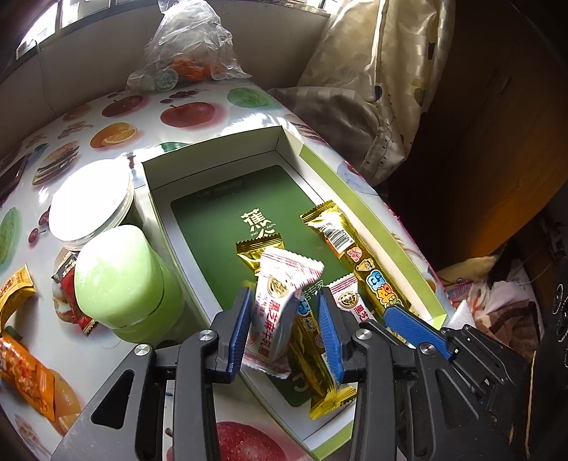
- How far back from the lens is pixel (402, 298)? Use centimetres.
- Pixel (402, 298) sits about 15.0 cm away.
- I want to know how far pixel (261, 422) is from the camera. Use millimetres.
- 105 mm or so.
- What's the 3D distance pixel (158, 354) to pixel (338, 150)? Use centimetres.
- Looks like 55.9 cm.
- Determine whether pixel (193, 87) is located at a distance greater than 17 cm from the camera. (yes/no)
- Yes
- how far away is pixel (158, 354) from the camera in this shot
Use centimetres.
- 7.0 cm.
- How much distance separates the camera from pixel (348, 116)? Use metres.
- It's about 0.481 m away.
